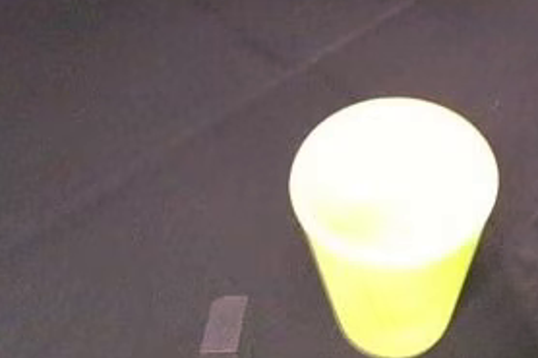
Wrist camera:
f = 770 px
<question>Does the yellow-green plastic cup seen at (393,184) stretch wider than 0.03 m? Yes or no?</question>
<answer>Yes.</answer>
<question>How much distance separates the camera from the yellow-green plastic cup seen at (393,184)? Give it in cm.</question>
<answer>The camera is 27.2 cm from the yellow-green plastic cup seen at (393,184).</answer>
